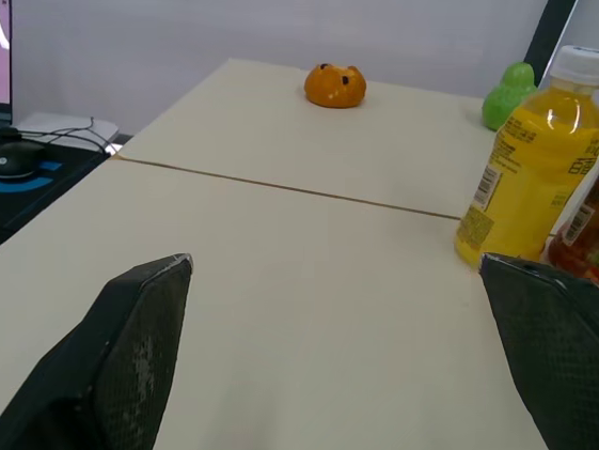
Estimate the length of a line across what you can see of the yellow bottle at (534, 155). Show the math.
Physical span ≈ 5.7 cm
Edges: (497, 134), (579, 181)
Span in pixels = √((579 - 497)² + (181 - 134)²) = 95 px
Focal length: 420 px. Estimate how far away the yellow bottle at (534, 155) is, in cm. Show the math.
Distance = focal length × physical span / span in pixels = 420 × 5.7 / 95 = 25.2 cm
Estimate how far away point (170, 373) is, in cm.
8.5
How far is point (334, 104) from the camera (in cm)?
55.4
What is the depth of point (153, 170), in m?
0.375
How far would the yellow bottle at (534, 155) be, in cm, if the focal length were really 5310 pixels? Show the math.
Distance = focal length × physical span / span in pixels = 5310 × 5.7 / 95 = 318.6 cm
